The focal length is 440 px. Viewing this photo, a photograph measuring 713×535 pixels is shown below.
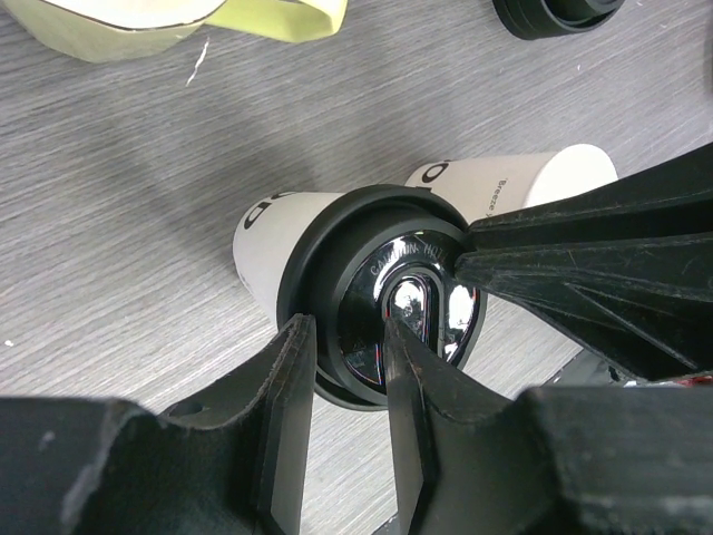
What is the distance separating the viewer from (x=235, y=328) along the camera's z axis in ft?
0.85

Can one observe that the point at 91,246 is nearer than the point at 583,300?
No

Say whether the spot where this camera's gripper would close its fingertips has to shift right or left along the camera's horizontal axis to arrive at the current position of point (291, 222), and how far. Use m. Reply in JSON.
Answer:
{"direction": "left", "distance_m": 0.025}

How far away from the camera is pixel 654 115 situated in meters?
0.44

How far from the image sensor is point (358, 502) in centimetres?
35.2

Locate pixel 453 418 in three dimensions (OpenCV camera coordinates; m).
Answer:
(0.014, 0.021, 0.063)

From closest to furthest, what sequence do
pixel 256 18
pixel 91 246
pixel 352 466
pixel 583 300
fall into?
1. pixel 583 300
2. pixel 256 18
3. pixel 91 246
4. pixel 352 466

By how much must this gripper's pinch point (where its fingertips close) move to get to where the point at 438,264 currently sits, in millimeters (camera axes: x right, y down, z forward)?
(33, -20, 12)

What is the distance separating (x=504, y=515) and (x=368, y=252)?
0.10 metres

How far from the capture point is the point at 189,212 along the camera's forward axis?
22.9cm

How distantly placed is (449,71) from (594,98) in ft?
0.57

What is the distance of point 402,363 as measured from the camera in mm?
100

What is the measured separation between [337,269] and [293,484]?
65 millimetres

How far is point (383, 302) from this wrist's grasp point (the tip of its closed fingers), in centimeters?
1.5

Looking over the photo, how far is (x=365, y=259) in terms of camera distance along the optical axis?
14.5 centimetres

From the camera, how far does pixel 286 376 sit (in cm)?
9.2

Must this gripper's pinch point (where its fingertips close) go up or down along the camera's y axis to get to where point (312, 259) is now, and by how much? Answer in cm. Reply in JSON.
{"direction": "up", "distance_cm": 2.2}

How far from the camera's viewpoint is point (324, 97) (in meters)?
0.25

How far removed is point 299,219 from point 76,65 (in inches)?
4.70

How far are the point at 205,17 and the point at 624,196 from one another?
0.13m

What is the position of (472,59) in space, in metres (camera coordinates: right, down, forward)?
(0.080, -0.146, 0.303)

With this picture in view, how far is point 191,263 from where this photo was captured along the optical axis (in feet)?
0.77

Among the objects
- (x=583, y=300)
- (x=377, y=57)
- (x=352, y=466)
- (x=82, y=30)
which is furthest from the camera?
(x=352, y=466)

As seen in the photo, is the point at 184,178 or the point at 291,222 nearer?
the point at 291,222

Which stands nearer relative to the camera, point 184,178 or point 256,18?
point 256,18

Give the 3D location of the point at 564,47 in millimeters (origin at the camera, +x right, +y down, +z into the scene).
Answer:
(166, -179, 348)

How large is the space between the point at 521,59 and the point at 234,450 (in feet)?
1.17
